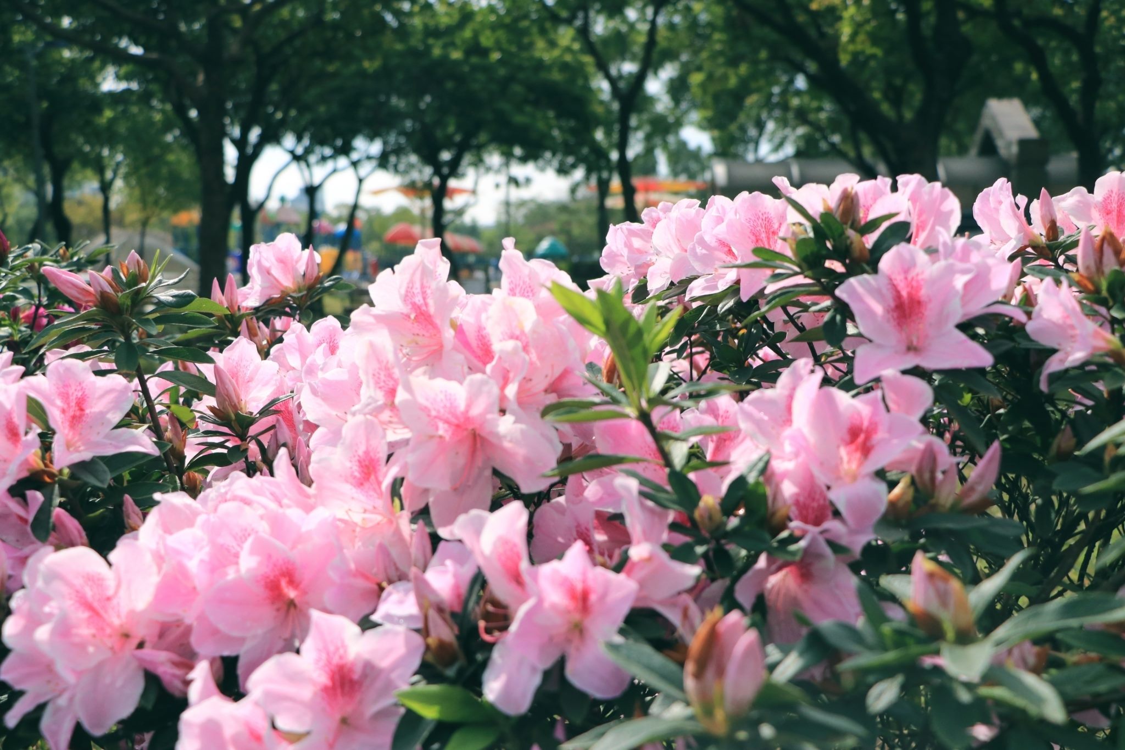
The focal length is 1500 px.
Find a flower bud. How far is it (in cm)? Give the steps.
Position in the image: (723, 670)
Edge pixels: (716, 734), (731, 612)
Size in the image = √((731 - 716)² + (734 - 612)²) = 123 px
True size ≈ 4.9 cm
Depth = focal length · true size / size in the image = 1500 · 4.9 / 123 = 59.8 cm
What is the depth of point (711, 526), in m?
0.603
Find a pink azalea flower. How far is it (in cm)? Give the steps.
Position in the image: (563, 632)
Edge pixels: (500, 709), (610, 571)
Size in the image = √((610 - 500)² + (709 - 571)²) = 176 px
True size ≈ 7.0 cm
Depth = focal length · true size / size in the image = 1500 · 7.0 / 176 = 59.7 cm
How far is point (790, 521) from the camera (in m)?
0.603
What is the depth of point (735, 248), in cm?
61.9
